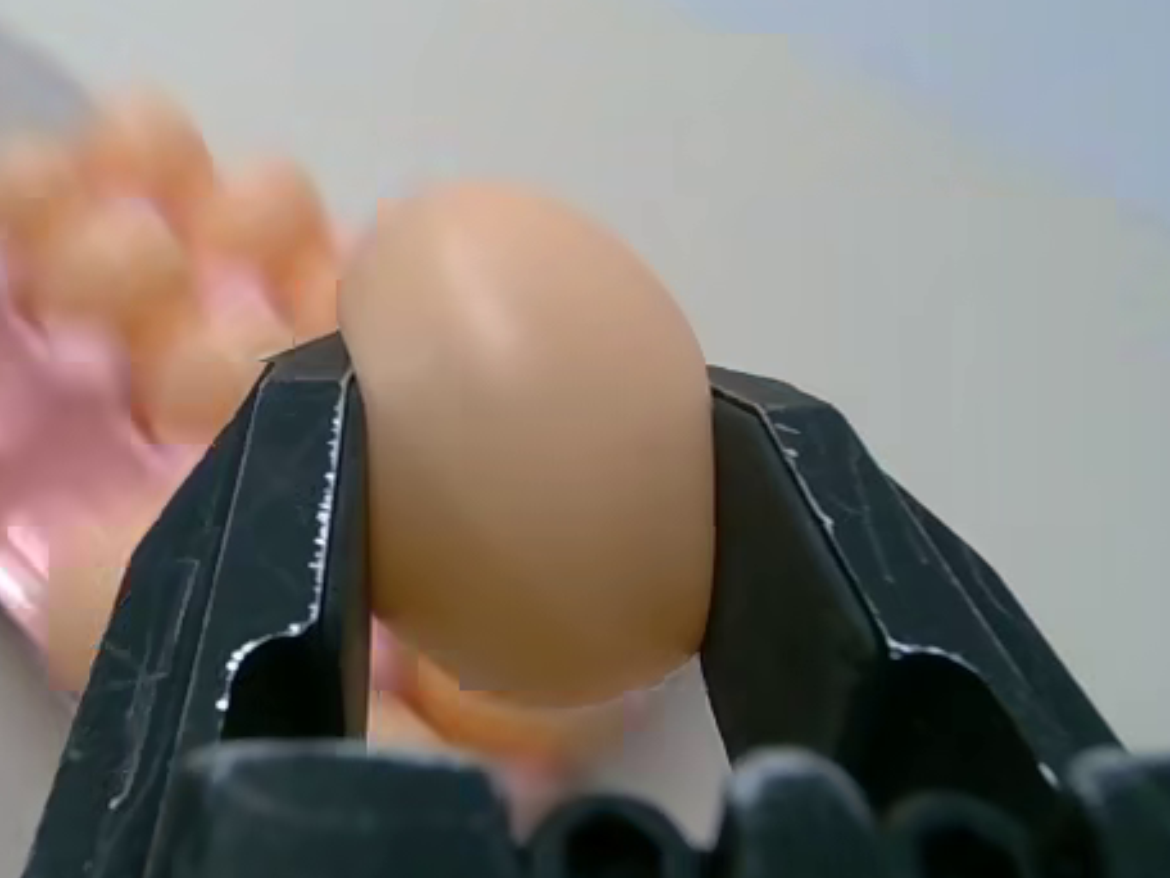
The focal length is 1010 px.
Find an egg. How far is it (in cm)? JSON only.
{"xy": [524, 358], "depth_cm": 8.1}
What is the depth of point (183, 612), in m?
0.061
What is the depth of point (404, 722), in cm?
18.3
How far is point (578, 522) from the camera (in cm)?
7.8
